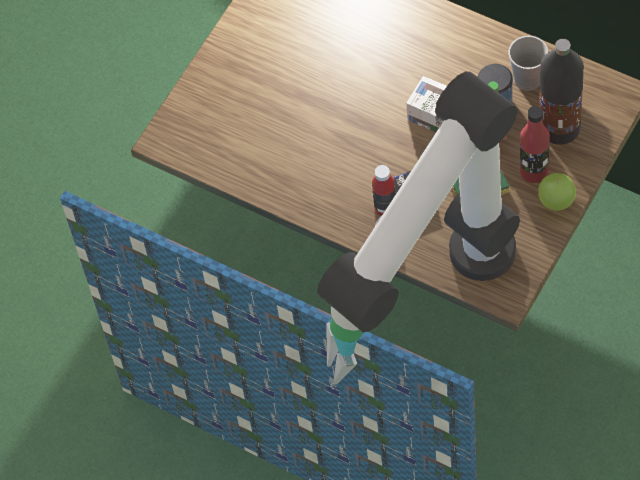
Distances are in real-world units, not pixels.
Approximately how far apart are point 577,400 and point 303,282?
72.9 centimetres

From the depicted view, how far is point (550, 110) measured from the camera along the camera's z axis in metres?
4.888

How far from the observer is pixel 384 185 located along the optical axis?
4840mm

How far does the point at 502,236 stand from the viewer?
15.549ft

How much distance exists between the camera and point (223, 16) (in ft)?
17.101

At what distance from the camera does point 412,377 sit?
467.8 cm

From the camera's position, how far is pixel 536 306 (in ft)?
18.658

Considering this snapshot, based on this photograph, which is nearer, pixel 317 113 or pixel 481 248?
pixel 481 248

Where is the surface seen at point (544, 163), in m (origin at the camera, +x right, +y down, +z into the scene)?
(0.464, -0.158, 4.897)

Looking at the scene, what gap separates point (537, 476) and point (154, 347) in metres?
0.941

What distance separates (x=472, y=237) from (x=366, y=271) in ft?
1.312

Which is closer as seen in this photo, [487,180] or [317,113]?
[487,180]

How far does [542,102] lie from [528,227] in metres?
0.260

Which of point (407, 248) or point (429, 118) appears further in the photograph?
point (429, 118)

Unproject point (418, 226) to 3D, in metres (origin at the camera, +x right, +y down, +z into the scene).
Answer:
(0.182, -0.025, 4.391)

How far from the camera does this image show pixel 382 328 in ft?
18.658

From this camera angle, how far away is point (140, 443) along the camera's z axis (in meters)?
5.584

